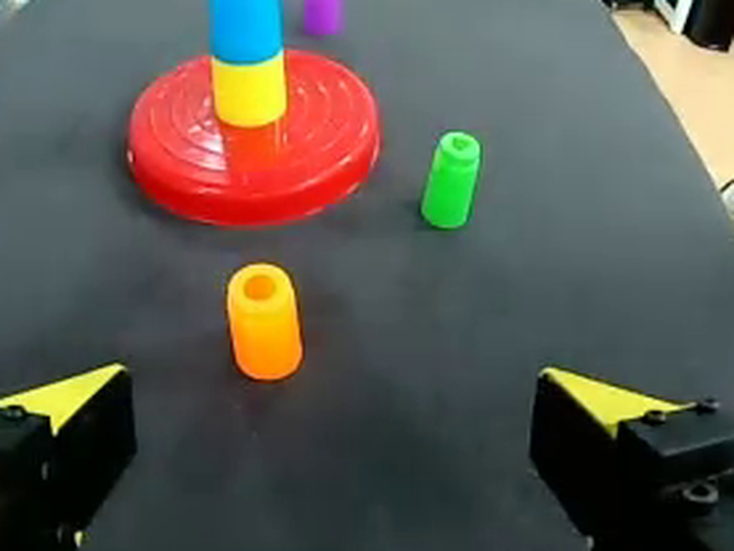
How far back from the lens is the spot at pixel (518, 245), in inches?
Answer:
~12.8 in
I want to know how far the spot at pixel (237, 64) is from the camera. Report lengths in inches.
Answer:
~12.1 in
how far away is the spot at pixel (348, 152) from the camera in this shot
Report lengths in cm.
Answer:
~33.6 cm
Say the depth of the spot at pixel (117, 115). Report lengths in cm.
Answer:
~37.8 cm
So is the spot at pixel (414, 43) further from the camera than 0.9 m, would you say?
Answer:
No
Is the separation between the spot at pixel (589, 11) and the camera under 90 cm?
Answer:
Yes
